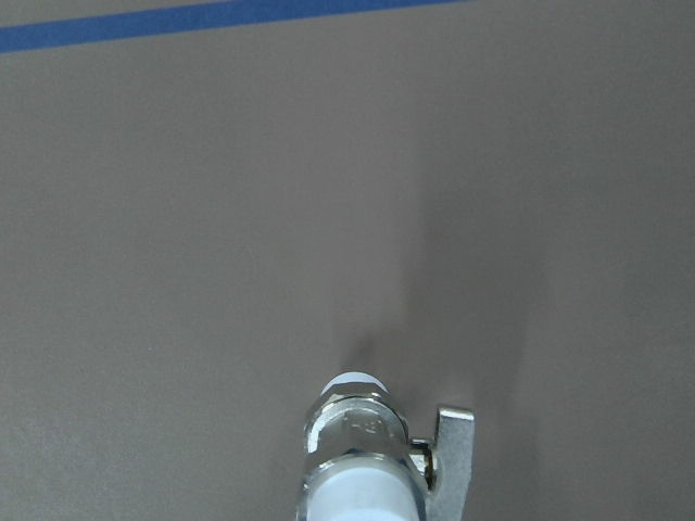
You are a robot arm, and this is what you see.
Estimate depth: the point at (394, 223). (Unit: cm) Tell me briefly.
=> Depth: 22.1 cm.
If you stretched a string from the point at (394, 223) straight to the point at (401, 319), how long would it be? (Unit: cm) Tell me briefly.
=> Roughly 4.4 cm in a straight line.
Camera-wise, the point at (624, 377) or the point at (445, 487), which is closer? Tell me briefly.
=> the point at (445, 487)
